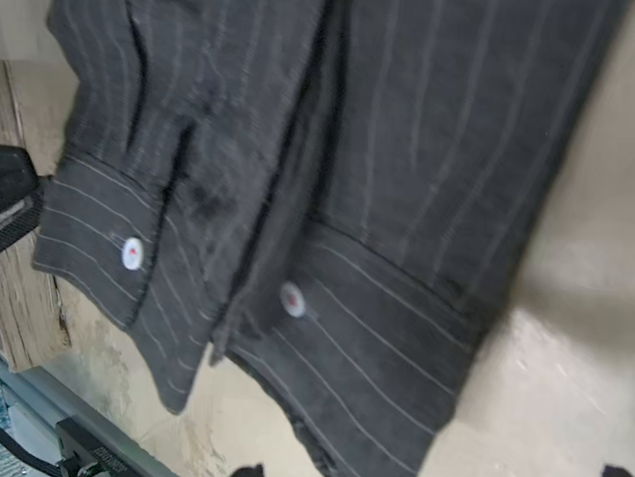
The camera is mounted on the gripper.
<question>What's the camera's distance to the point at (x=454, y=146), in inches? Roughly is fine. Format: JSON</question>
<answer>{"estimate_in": 4}</answer>
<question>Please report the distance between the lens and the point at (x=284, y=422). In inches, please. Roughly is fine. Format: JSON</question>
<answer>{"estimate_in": 8}</answer>
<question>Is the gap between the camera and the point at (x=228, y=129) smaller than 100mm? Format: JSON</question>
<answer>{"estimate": false}</answer>
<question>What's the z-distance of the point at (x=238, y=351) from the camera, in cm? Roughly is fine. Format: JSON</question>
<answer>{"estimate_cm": 17}</answer>
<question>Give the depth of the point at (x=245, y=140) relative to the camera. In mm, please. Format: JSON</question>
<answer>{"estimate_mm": 146}</answer>
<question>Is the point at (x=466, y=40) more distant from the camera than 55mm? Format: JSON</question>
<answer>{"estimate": true}</answer>
